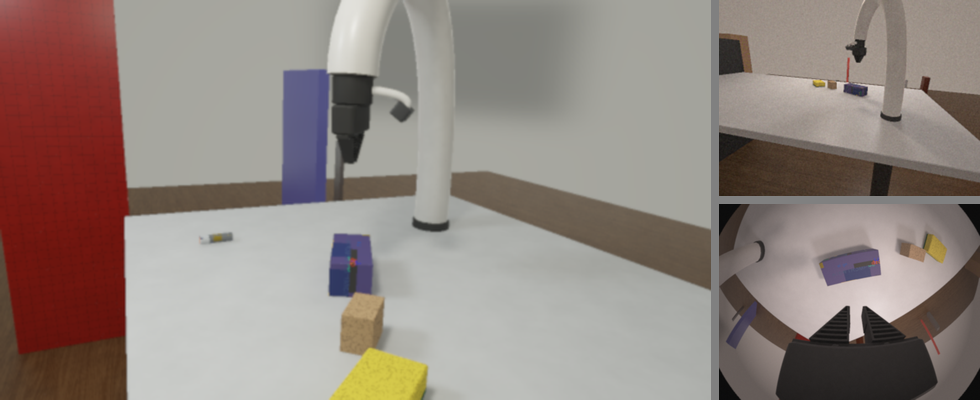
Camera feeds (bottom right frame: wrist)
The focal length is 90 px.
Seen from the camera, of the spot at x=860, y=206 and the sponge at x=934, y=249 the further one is the sponge at x=934, y=249.
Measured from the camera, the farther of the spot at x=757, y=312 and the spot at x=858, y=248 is the spot at x=757, y=312.
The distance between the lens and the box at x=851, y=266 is 21.0 centimetres.
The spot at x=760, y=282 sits 27.2 centimetres from the camera.
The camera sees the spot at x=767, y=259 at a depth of 21.9 centimetres.
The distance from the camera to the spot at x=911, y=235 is 18.7 centimetres.
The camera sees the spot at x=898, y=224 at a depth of 17.3 centimetres.
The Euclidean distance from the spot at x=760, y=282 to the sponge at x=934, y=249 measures 71.3 centimetres.
